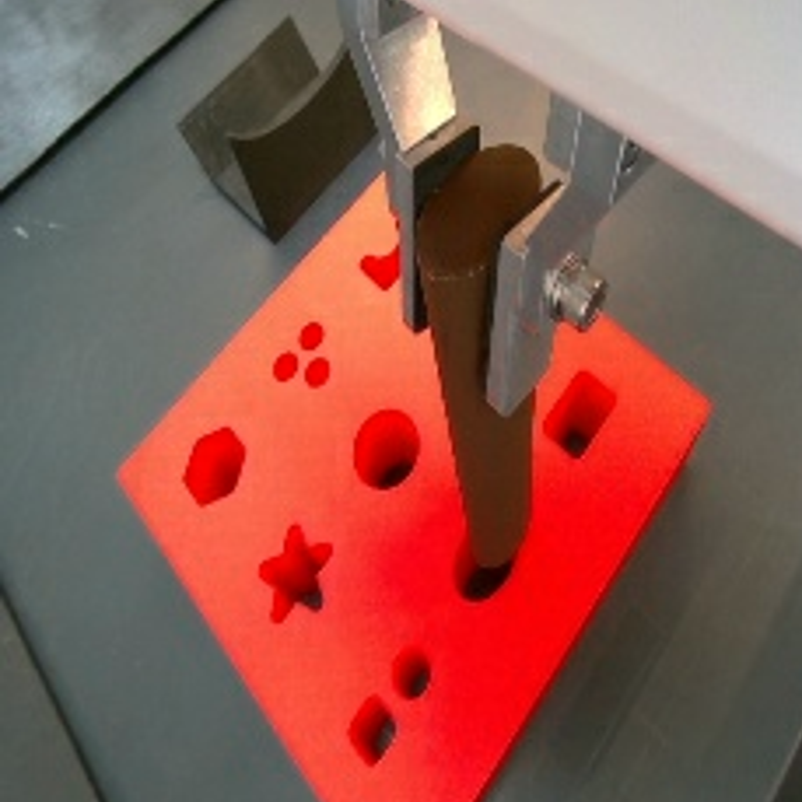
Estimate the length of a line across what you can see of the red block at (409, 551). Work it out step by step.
Physical size: about 23.5 cm
Edges: (176, 407), (568, 650)
Apparent size = sqrt((568 - 176)^2 + (650 - 407)^2) = 461 px
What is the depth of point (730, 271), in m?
0.358
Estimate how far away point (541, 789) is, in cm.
26.9
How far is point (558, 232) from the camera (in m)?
0.108
